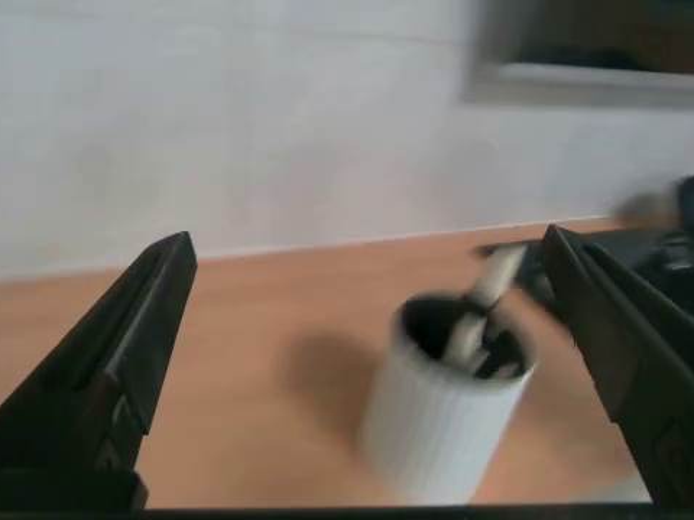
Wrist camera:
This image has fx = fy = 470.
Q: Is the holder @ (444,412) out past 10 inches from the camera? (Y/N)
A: Y
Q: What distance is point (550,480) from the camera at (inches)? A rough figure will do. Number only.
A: 23
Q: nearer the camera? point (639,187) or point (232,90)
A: point (232,90)
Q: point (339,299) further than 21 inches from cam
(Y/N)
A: Y
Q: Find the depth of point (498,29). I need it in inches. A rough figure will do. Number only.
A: 34
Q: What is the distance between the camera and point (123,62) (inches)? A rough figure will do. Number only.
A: 26
